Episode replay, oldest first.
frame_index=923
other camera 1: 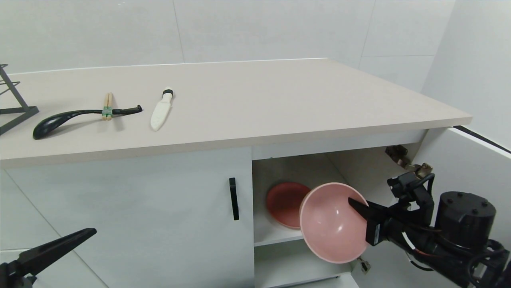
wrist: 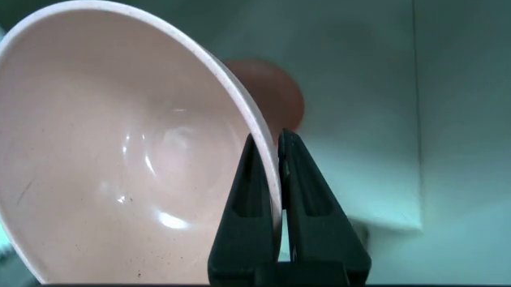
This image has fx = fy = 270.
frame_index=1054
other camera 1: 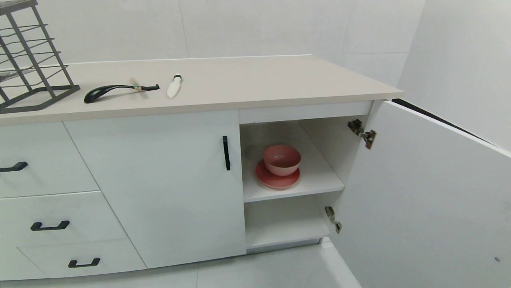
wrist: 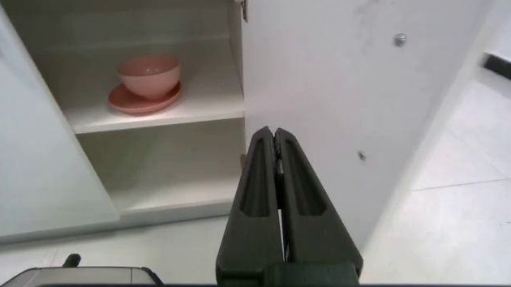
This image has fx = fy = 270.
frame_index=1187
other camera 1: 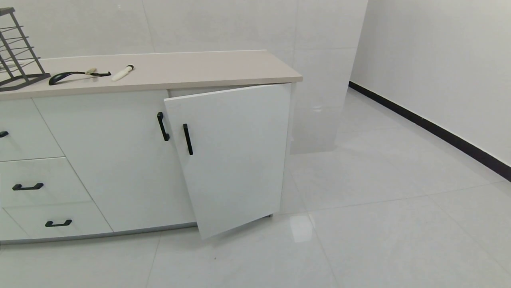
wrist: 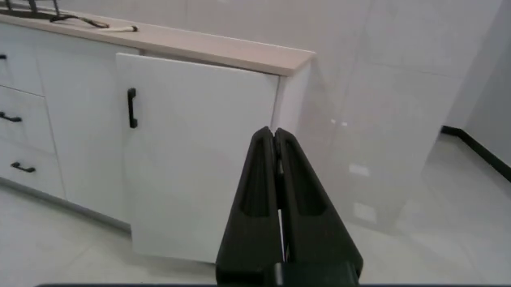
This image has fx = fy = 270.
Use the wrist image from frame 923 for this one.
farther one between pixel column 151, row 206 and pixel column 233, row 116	Pixel column 151, row 206
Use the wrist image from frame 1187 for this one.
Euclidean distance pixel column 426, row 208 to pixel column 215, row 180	1214 millimeters
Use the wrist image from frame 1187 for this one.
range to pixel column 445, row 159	1860 millimeters
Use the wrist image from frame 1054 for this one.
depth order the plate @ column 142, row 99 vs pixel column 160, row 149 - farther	Pixel column 160, row 149
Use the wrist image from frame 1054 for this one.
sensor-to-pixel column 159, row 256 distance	717 millimeters
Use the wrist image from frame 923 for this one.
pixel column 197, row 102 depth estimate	142 millimeters
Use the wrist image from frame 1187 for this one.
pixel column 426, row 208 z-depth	1379 millimeters
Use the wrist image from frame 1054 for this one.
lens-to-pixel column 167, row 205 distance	713 millimeters
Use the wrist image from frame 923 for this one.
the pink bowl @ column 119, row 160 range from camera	158 millimeters
